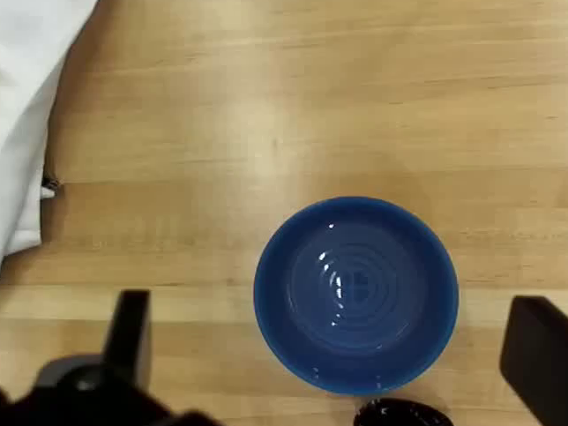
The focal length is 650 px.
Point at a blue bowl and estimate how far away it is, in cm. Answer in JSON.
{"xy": [355, 294], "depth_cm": 43.0}
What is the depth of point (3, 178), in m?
0.471
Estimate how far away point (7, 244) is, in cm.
48.9
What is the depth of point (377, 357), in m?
0.423
